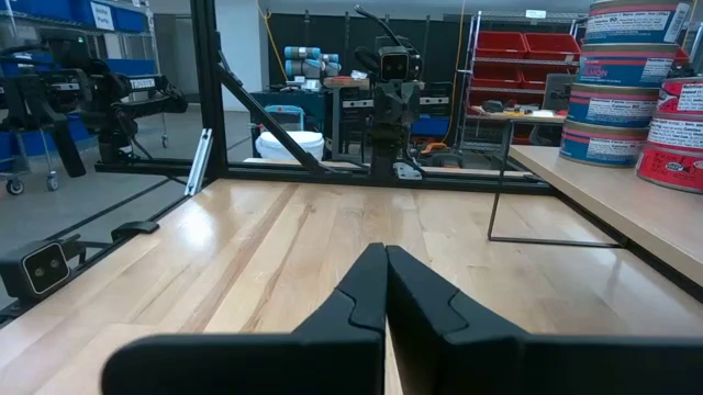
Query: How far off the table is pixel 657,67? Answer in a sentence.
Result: Pixel 657,67 is 10.0 inches above the table.
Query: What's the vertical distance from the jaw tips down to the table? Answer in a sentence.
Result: The tool tip's height over the table is 7.5 inches.
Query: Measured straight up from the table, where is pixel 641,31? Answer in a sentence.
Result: Relative to the table, the height of pixel 641,31 is 11.3 inches.
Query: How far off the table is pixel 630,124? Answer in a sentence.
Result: Relative to the table, the height of pixel 630,124 is 7.8 inches.
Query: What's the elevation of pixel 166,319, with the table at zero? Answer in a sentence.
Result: Relative to the table, the height of pixel 166,319 is 0.0 inches.
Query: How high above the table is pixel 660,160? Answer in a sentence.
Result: Pixel 660,160 is 6.8 inches above the table.
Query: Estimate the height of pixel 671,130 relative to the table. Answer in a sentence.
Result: Measured up from the table, pixel 671,130 is at 7.9 inches.
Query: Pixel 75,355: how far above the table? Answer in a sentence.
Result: Relative to the table, the height of pixel 75,355 is 0.0 inches.
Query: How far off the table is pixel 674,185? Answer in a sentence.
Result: Pixel 674,185 is 6.1 inches above the table.
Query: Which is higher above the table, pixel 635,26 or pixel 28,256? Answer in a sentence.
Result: The one that's higher is pixel 635,26.
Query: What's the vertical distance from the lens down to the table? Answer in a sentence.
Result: The camera is 9.7 inches above the table.
